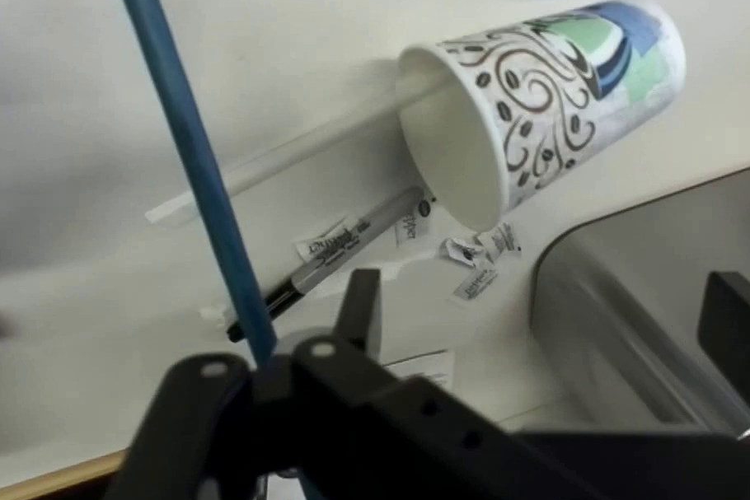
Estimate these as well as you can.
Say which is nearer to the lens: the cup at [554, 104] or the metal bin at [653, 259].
the cup

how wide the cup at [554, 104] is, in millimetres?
approximately 65 millimetres

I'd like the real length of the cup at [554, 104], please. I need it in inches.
approximately 5.1 inches

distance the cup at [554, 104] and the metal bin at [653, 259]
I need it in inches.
approximately 7.3 inches

